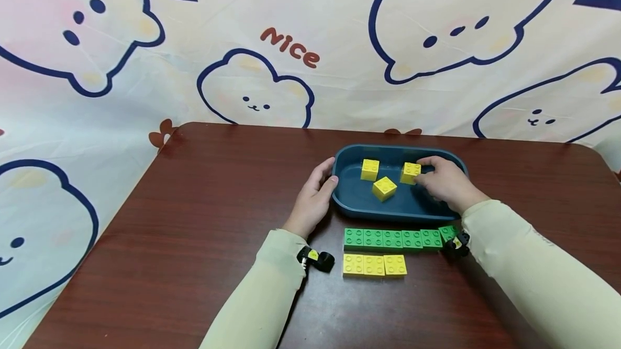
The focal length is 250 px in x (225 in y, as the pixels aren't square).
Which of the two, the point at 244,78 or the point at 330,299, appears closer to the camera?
the point at 330,299

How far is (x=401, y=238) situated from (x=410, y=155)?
0.637ft

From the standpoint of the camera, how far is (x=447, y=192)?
1.233 feet

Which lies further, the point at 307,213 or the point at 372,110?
the point at 372,110

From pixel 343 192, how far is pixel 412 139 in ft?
0.801

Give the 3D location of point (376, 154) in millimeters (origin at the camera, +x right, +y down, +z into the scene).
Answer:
(141, -47, 527)

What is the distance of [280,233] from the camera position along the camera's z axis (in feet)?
1.296

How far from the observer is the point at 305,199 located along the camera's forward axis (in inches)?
16.53

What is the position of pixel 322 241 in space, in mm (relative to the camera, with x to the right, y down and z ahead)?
(23, 136, 452)

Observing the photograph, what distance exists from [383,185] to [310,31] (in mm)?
316

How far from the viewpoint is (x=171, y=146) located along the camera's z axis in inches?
24.28

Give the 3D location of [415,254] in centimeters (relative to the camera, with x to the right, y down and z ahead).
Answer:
(18.3, 15.4, 42.6)

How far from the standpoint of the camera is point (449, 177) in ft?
1.272

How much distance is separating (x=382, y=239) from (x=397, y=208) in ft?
0.309

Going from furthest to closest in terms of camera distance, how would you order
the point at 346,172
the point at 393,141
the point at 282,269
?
the point at 393,141, the point at 346,172, the point at 282,269

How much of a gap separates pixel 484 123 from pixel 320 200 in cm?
42.0

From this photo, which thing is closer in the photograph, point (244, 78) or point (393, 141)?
point (244, 78)

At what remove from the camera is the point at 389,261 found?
38.4 centimetres

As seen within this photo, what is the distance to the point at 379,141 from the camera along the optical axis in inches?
23.32

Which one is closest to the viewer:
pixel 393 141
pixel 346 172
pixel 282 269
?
pixel 282 269

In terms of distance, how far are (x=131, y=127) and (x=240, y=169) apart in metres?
0.226

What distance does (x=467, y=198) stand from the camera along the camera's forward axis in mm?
347

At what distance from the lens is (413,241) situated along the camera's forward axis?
1.308 feet
